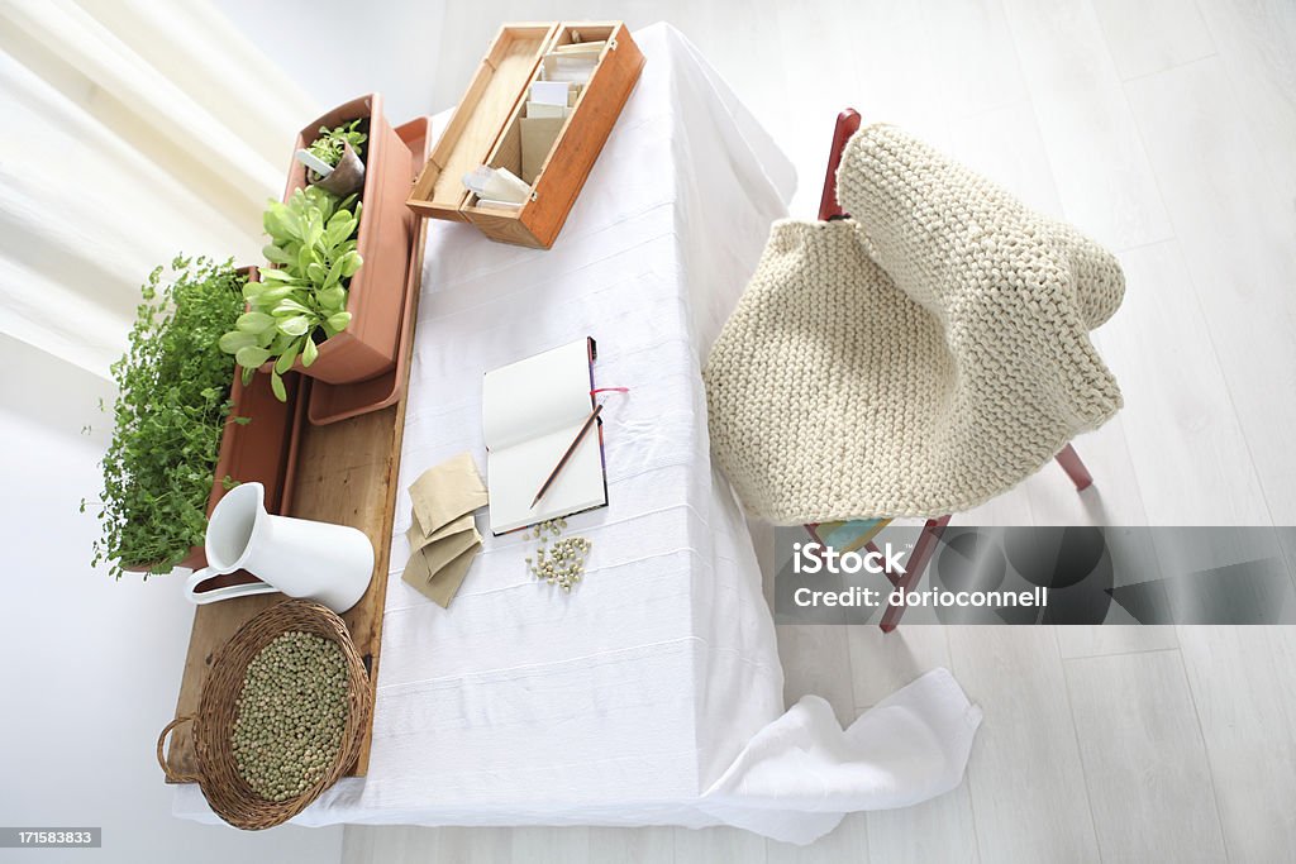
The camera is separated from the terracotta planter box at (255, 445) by 1.30 metres.
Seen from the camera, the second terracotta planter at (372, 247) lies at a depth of 1.33 metres.
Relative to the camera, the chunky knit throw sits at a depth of 1.34 metres.
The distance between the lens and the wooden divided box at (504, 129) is 1.35 metres.
